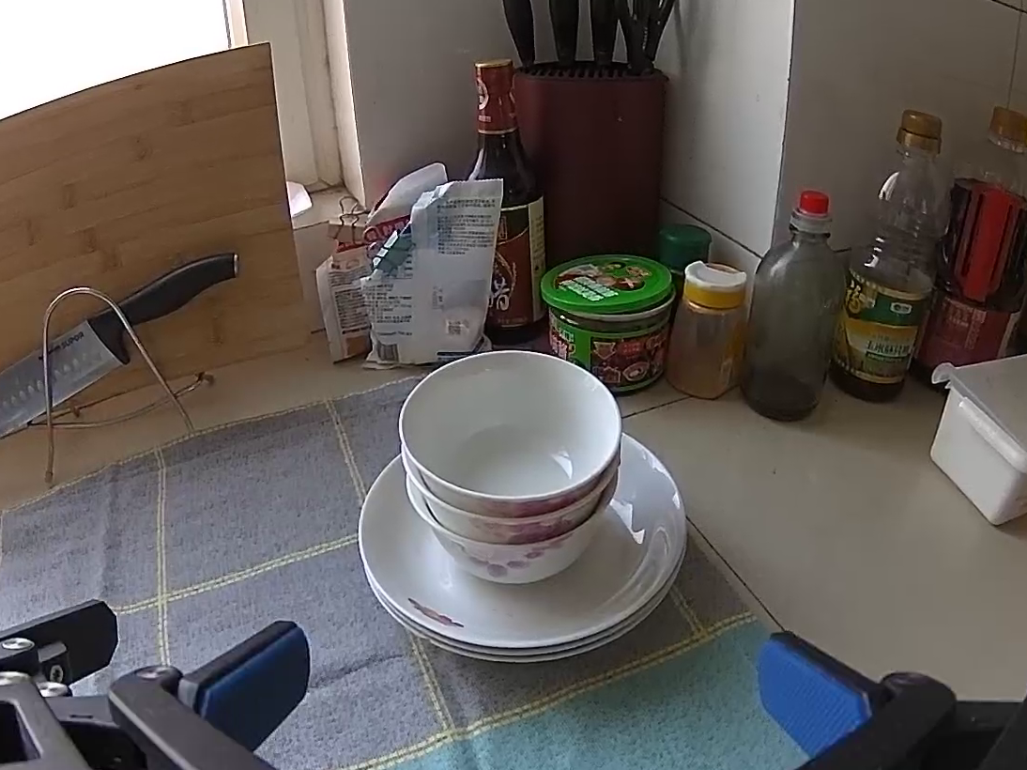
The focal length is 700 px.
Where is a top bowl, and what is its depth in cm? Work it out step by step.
Position in the image: (505, 435)
Edges: (400, 433), (620, 433)
Size in pixels = 620 − 400 = 220 px
Physical size ≈ 10.9 cm
Distance from the camera = focal length × physical size ÷ size in pixels = 700 × 10.9 ÷ 220 = 34.7 cm
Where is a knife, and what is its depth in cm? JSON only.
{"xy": [88, 350], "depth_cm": 46.1}
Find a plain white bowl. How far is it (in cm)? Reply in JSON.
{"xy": [495, 562], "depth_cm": 34.6}
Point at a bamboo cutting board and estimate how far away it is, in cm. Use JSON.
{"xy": [109, 185], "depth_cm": 43.6}
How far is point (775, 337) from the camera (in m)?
0.483
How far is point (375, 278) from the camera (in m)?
0.539
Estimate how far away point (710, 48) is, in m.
0.465
